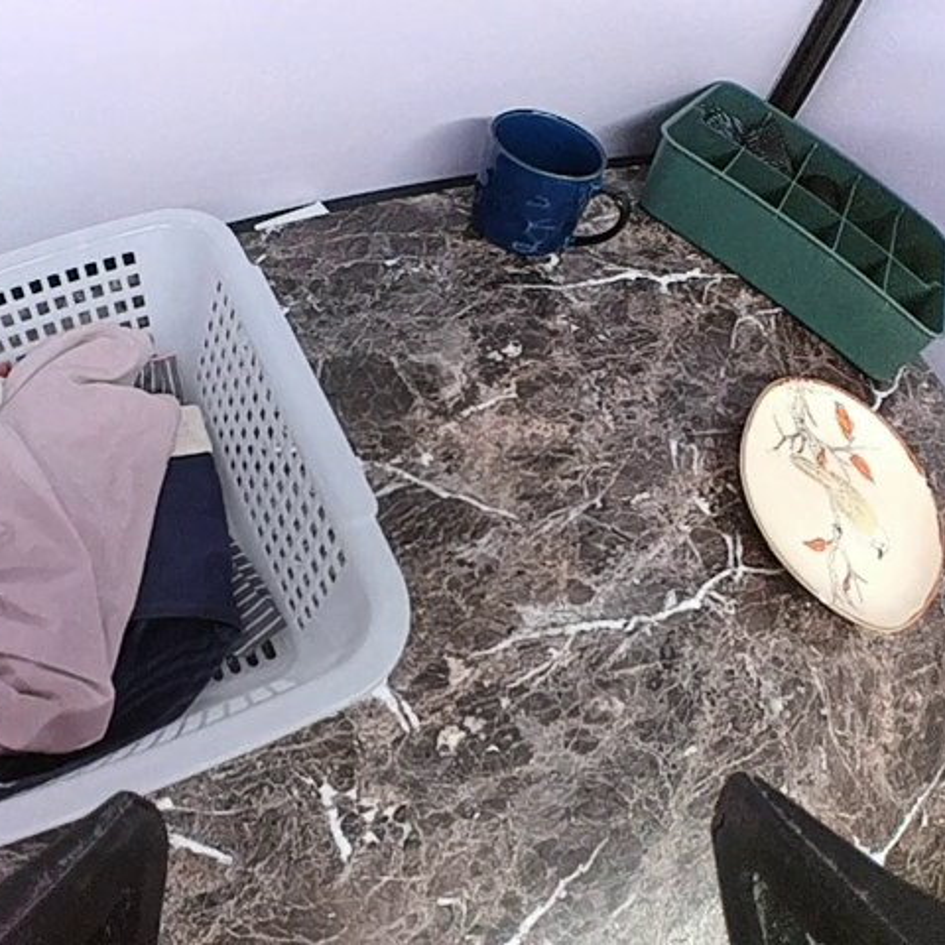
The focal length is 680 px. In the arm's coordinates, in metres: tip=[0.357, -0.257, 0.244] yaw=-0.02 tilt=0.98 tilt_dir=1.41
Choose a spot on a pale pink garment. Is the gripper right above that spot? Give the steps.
Pale pink garment: at (30, 532)
Spot straight below the gripper: (341, 840)
Error right in the picture ≈ -0.144 m
Error up in the picture ≈ 0.108 m
Picture right, in the arm's axes = (cos(yaw), sin(yaw)) = (cos(-0.02), sin(-0.02)) = (1.000, -0.020)
Picture up, in the arm's axes = (-sin(yaw), cos(yaw)) = (0.020, 1.000)
Move = error right · picture right + error up · picture up = -0.144 · (1.000, -0.020) + 0.108 · (0.020, 1.000) = (-0.142, 0.111) m
Goal = tip + move = (0.357, -0.257) + (-0.142, 0.111) = (0.215, -0.146) m
Distance to move = √((-0.142)² + 0.111²) = 0.180 m
Lined up (within 0.02 m)? 0.180 ≥ 0.02, so no
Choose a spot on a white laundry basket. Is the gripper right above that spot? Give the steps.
White laundry basket: at (306, 493)
Spot straight below the gripper: (341, 840)
Error right in the picture ≈ -0.027 m
Error up in the picture ≈ 0.136 m
Picture right, in the arm's axes = (cos(yaw), sin(yaw)) = (cos(-0.02), sin(-0.02)) = (1.000, -0.020)
Picture up, in the arm's axes = (-sin(yaw), cos(yaw)) = (0.020, 1.000)
Move = error right · picture right + error up · picture up = -0.027 · (1.000, -0.020) + 0.136 · (0.020, 1.000) = (-0.024, 0.137) m
Goal = tip + move = (0.357, -0.257) + (-0.024, 0.137) = (0.333, -0.120) m
Distance to move = √((-0.024)² + 0.137²) = 0.139 m
Lined up (within 0.02 m)? 0.139 ≥ 0.02, so no
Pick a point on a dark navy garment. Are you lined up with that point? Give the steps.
Dark navy garment: at (189, 571)
Spot straight below the gripper: (341, 840)
Error right in the picture ≈ -0.080 m
Error up in the picture ≈ 0.118 m
Picture right, in the arm's axes = (cos(yaw), sin(yaw)) = (cos(-0.02), sin(-0.02)) = (1.000, -0.020)
Picture up, in the arm's axes = (-sin(yaw), cos(yaw)) = (0.020, 1.000)
Move = error right · picture right + error up · picture up = -0.080 · (1.000, -0.020) + 0.118 · (0.020, 1.000) = (-0.078, 0.120) m
Goal = tip + move = (0.357, -0.257) + (-0.078, 0.120) = (0.279, -0.137) m
Distance to move = √((-0.078)² + 0.120²) = 0.143 m
Lined up (within 0.02 m)? 0.143 ≥ 0.02, so no
